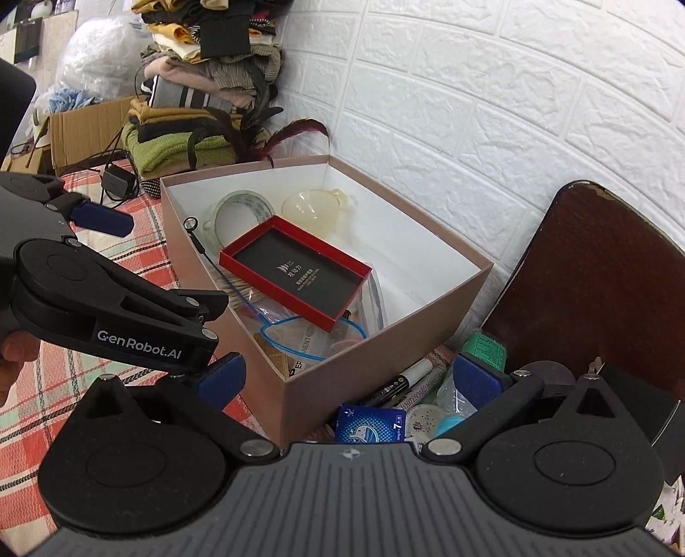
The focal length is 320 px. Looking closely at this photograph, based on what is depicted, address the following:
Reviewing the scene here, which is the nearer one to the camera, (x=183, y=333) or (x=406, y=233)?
(x=183, y=333)

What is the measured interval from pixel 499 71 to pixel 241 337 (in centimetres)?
33.7

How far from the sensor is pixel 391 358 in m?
0.27

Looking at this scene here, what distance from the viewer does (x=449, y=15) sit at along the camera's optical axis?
257 mm

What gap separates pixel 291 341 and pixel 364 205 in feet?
0.77

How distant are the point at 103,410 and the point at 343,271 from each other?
1.029 feet

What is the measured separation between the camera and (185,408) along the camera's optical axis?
0.221 ft

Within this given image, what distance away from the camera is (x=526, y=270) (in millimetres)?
294

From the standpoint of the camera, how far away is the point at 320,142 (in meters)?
0.48

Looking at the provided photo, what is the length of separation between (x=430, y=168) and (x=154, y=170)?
1.425ft

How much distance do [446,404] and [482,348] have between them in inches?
3.14

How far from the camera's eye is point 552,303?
27.7 cm

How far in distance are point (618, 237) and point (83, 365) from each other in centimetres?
53.6

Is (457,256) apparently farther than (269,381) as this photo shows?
Yes

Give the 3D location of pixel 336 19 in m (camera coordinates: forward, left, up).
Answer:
(0.365, 0.023, 0.385)

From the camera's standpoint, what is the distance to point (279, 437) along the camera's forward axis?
0.22 meters

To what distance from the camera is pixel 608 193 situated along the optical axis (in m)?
0.21

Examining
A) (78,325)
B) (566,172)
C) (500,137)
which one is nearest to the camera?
(78,325)

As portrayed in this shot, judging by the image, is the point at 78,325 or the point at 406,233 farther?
the point at 406,233

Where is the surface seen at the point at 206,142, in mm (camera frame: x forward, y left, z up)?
(440, 232, 214)

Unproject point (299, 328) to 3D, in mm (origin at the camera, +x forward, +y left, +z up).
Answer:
(312, 52, -51)

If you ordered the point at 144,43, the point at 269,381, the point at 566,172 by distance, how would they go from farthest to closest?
1. the point at 144,43
2. the point at 566,172
3. the point at 269,381

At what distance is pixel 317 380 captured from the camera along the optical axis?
0.19 metres
